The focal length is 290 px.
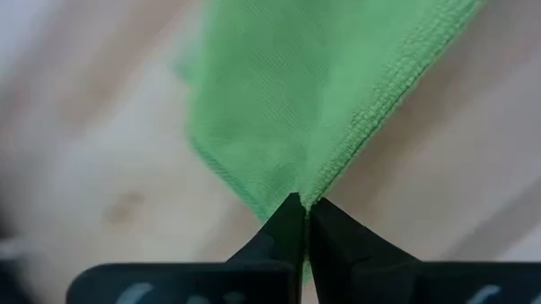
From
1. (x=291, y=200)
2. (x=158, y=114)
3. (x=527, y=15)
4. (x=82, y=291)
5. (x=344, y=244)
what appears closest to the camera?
(x=82, y=291)

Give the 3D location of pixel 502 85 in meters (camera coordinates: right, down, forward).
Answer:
(0.106, -0.030, 0.129)

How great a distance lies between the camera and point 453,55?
5.23 inches

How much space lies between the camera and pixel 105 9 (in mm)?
174

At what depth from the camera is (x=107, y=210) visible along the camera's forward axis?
0.595ft

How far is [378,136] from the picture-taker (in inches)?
5.61

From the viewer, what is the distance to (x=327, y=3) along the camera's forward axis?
5.29 inches

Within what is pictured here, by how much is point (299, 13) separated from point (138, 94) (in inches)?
4.04

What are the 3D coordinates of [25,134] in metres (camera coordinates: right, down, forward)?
(-0.162, -0.012, 0.193)

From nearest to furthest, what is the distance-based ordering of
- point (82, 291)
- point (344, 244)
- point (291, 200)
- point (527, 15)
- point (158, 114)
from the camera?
point (82, 291)
point (344, 244)
point (291, 200)
point (527, 15)
point (158, 114)

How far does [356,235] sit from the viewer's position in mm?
69

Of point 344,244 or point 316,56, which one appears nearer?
point 344,244

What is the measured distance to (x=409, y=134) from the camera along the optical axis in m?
0.139

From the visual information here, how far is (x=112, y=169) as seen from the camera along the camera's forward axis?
0.179 m

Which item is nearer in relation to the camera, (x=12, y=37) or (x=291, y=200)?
(x=291, y=200)

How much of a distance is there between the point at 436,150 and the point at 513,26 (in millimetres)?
63

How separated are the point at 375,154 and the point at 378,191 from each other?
1.8cm

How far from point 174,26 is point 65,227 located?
14.6cm

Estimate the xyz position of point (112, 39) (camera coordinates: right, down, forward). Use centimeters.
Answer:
(-9.4, -6.7, 17.4)

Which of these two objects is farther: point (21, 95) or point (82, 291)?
point (21, 95)

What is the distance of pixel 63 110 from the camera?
0.185 meters

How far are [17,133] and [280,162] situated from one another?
7.18 inches

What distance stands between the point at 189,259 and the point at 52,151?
116mm
